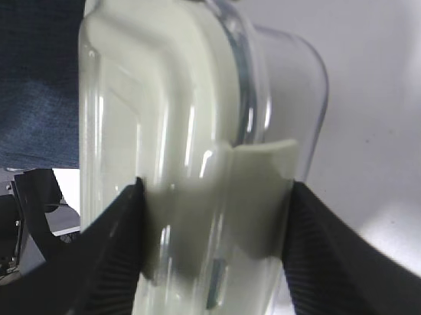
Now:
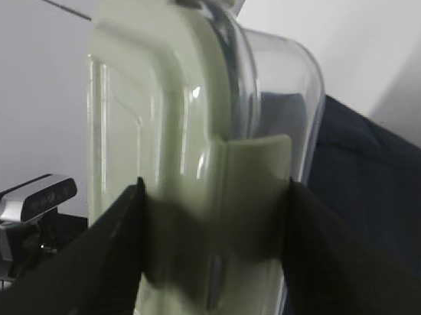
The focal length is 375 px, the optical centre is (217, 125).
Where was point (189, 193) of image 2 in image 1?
moved
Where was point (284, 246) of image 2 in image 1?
on the gripper
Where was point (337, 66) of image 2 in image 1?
out of view
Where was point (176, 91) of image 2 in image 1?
moved
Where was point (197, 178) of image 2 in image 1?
moved
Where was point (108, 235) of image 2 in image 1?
on the gripper
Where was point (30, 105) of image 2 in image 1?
out of view
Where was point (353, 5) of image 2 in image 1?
out of view
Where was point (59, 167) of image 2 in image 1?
out of view
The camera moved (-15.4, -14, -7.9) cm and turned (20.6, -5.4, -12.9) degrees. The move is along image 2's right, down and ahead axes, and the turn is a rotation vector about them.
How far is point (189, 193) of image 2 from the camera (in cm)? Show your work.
Match in image 1: it moved, so can't triangulate
Depth by eye ≈ 9.6 cm
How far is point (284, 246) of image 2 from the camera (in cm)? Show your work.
Match in image 1: it moves with the camera, so can't triangulate
Depth by eye ≈ 10.8 cm
